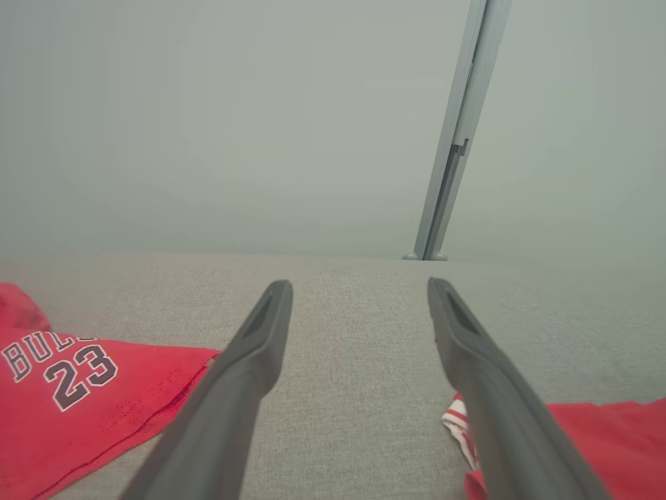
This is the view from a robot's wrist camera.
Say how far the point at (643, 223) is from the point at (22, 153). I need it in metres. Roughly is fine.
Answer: 1.31
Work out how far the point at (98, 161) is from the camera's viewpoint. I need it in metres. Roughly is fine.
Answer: 0.61
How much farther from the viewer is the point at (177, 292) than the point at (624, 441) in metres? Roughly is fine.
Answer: 0.14
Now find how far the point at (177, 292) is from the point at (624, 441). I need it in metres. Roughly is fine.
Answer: 0.37
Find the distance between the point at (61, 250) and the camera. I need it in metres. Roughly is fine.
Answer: 0.67
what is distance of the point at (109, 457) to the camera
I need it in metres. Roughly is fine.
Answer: 0.19
